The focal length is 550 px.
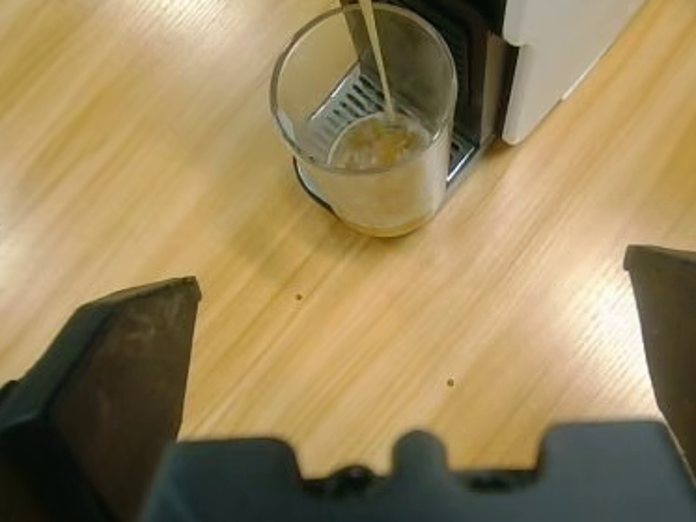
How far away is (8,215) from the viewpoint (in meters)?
0.36

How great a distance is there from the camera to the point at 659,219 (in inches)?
11.74

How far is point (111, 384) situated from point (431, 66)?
19.3cm

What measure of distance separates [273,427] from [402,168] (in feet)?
0.52

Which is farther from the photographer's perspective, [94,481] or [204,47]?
[204,47]

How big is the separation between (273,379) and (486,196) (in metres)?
0.16

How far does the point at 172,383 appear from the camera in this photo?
0.11 meters

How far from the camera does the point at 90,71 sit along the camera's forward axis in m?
0.38

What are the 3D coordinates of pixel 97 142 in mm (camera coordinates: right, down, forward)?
(-152, -71, 366)

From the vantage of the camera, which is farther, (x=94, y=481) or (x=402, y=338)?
(x=402, y=338)

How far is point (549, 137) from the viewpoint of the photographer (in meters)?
0.32

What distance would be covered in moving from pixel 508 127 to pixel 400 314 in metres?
0.12

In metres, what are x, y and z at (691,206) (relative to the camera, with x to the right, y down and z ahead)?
(0.192, -0.031, 0.297)

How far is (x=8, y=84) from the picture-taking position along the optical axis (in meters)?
0.39

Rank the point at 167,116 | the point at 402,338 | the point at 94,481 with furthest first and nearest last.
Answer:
the point at 167,116 → the point at 402,338 → the point at 94,481

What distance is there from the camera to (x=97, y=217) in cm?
35.2

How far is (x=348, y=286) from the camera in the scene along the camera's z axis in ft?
1.03

